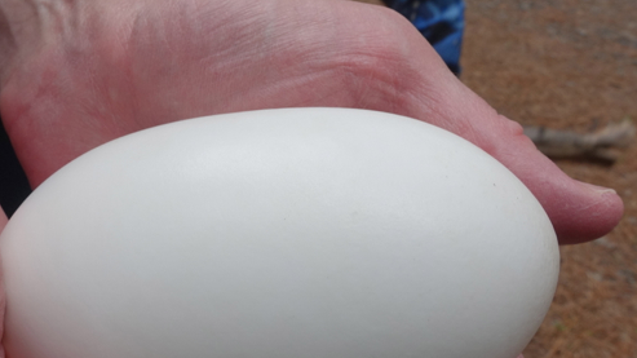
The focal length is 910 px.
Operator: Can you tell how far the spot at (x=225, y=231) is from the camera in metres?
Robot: The spot at (x=225, y=231) sits 0.190 meters from the camera.
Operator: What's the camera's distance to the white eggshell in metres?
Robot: The camera is separated from the white eggshell by 0.188 meters.
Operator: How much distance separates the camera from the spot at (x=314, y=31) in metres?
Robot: Measured from the camera, the spot at (x=314, y=31) is 0.247 meters away.
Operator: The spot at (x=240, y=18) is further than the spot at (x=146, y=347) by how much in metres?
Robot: In this image, the spot at (x=240, y=18) is behind the spot at (x=146, y=347) by roughly 0.058 meters.
